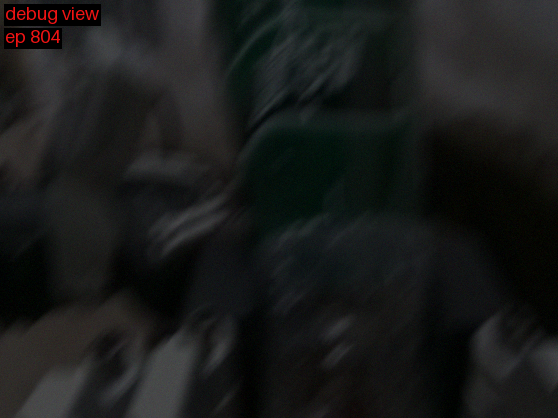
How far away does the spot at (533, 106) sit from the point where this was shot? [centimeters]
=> 39.0 cm.
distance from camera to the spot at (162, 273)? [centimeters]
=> 28.0 cm.
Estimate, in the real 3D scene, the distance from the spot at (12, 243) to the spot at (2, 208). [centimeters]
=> 1.9 cm.
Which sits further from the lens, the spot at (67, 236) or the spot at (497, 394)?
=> The spot at (67, 236).
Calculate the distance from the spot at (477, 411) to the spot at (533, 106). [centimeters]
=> 37.3 cm.
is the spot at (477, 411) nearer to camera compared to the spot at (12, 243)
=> Yes.
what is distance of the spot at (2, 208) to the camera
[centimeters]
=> 26.7 cm.
